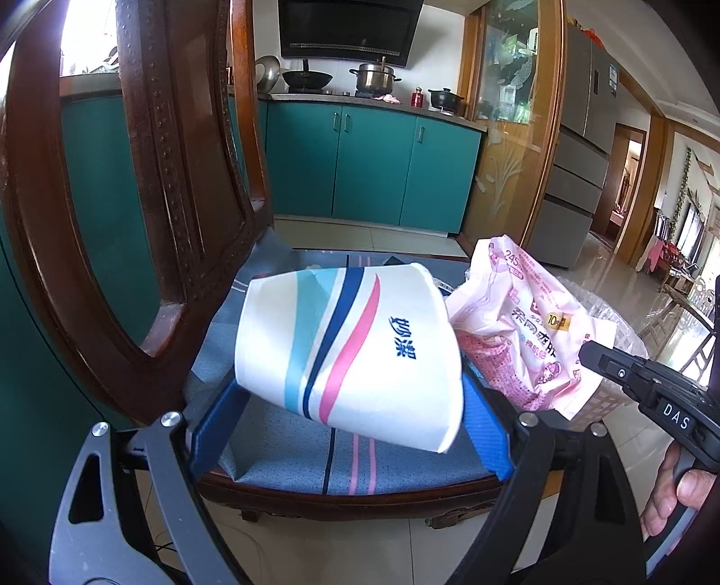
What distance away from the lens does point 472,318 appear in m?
0.154

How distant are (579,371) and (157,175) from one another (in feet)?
1.099

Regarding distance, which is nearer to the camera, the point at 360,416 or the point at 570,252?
the point at 360,416

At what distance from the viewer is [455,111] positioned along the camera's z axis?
1.555m

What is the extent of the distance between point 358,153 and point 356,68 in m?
0.737

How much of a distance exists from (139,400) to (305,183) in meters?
1.585

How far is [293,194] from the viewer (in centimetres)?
158.3

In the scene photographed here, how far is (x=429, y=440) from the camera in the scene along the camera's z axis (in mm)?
88

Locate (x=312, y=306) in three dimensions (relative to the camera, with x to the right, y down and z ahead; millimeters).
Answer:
(-13, 6, 102)

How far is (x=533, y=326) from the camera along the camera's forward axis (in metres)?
0.141

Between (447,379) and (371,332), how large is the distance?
0.109ft

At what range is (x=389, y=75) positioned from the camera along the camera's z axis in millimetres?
1345

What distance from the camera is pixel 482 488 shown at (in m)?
0.183

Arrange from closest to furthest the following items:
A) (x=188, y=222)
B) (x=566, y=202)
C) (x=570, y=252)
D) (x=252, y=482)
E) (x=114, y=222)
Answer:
(x=252, y=482)
(x=188, y=222)
(x=114, y=222)
(x=566, y=202)
(x=570, y=252)

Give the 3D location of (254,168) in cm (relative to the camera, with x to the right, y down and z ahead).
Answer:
(-15.2, -19.8, 40.1)

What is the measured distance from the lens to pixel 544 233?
1.505 metres

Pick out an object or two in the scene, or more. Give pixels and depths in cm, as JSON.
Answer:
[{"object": "white paper cup", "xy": [346, 350], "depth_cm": 9.5}]

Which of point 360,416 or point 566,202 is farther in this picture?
point 566,202
